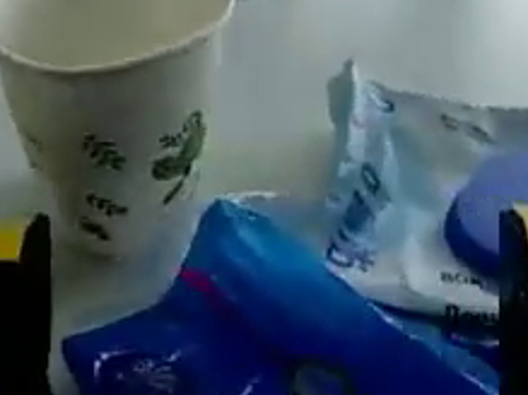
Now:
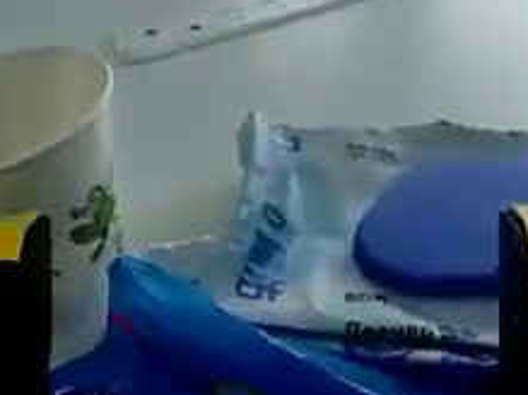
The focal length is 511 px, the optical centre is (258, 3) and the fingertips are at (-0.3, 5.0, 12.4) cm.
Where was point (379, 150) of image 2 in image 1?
[472, 126]
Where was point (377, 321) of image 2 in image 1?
[476, 306]
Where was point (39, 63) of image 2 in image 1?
out of view
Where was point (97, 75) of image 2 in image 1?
out of view
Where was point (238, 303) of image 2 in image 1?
[335, 270]
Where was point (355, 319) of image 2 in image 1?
[454, 301]
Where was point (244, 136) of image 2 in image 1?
[338, 88]
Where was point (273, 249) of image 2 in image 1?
[365, 214]
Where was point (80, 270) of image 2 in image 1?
[155, 211]
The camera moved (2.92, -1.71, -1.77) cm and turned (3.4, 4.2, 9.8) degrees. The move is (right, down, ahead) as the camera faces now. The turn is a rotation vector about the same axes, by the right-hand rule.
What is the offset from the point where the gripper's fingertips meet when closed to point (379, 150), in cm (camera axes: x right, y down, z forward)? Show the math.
Same point in image 1: (472, 126)
Lens distortion: too large to triangulate
Depth ≈ 22.0 cm
Right of the camera ≈ 5.5 cm
Down from the camera ≈ 6.6 cm
Offset = (right, down, depth) - fingertips = (5.5, 6.6, 22.0) - (-0.3, 5.0, 12.4) = (5.8, 1.6, 9.6) cm
If I closed now, would that point be between the fingertips? no
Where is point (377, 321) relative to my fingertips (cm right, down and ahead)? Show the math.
Same point in image 1: (476, 306)
Lens distortion: too large to triangulate
Depth ≈ 13.3 cm
Right of the camera ≈ 3.7 cm
Down from the camera ≈ 9.8 cm
Offset = (right, down, depth) - fingertips = (3.7, 9.8, 13.3) - (-0.3, 5.0, 12.4) = (4.0, 4.8, 0.9) cm
If I closed now, would that point be between the fingertips? no
